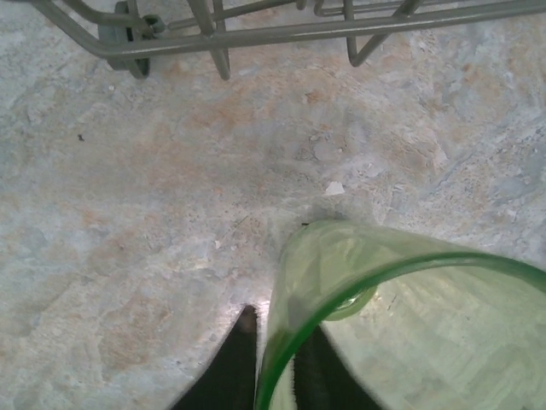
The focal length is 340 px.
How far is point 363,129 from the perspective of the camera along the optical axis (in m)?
0.199

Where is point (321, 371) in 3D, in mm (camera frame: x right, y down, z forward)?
(9, 30, 60)

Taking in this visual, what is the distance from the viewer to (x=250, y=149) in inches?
7.81

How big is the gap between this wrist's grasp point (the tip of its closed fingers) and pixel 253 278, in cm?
11.2

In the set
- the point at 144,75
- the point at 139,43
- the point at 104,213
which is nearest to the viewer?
the point at 139,43

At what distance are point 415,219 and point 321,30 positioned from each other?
141 mm

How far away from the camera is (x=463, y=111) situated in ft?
0.652

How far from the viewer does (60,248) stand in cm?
20.2

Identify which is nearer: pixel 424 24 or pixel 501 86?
pixel 424 24

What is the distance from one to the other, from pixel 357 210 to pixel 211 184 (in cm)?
8.9

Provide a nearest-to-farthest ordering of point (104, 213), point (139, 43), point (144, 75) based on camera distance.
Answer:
point (139, 43), point (144, 75), point (104, 213)

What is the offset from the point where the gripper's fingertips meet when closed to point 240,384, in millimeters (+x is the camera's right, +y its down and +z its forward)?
(-7, -2, -39)

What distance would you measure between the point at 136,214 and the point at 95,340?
8.5 cm

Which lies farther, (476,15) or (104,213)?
(104,213)

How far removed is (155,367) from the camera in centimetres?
21.1

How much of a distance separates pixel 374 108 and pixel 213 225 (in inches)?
4.67

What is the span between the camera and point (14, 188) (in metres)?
0.198

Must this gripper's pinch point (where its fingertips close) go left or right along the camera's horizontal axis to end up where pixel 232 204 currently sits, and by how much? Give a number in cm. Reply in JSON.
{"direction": "left", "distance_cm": 2.5}

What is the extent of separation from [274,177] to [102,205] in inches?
4.11

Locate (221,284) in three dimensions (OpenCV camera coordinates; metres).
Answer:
(-0.031, 0.048, 0.206)

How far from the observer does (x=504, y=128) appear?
0.200 m

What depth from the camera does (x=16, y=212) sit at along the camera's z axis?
199 mm

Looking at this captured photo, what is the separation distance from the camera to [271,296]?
0.670 ft

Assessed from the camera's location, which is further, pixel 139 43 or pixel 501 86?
pixel 501 86

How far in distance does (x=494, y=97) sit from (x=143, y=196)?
0.218 metres

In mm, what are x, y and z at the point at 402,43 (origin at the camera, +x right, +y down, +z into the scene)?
(76, -95, 194)

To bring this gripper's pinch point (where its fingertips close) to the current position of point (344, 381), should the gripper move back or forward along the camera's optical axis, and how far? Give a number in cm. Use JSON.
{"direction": "back", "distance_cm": 3.9}
